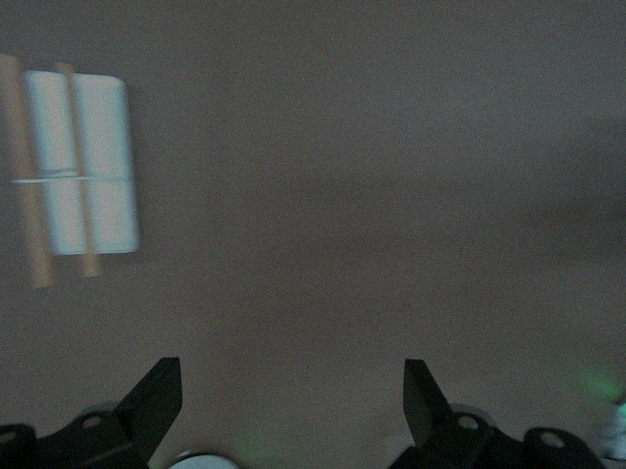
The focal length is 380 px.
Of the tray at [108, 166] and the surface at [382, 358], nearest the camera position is the tray at [108, 166].
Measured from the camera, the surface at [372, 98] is 59.5cm away.
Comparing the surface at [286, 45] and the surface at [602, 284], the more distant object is the surface at [602, 284].
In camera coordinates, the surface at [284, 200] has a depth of 59.9cm.
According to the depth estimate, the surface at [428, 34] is 59.4cm from the camera.
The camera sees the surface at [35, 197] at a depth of 43.2cm.
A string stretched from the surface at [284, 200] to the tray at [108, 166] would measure 25.3cm.
